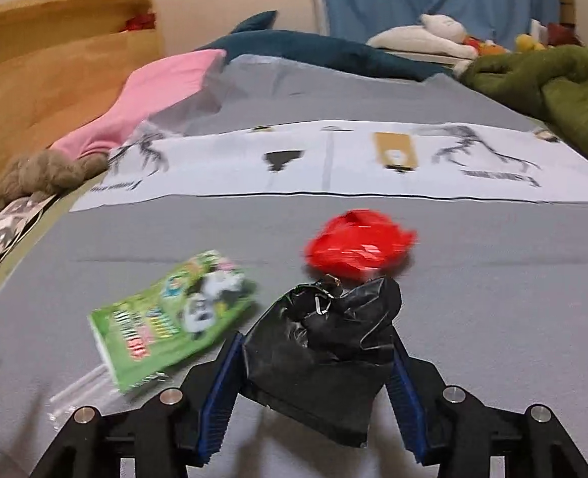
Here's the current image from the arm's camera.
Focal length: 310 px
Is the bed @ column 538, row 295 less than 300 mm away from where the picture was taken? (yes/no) Yes
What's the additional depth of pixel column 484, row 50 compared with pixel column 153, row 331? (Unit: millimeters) 883
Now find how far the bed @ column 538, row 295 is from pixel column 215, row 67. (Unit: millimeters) 1019
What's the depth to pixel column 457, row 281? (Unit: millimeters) 214
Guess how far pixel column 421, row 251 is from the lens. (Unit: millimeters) 248
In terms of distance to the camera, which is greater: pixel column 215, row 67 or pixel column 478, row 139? pixel column 215, row 67
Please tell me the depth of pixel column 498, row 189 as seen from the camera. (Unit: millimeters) 325
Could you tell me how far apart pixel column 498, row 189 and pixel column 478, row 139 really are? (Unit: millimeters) 192
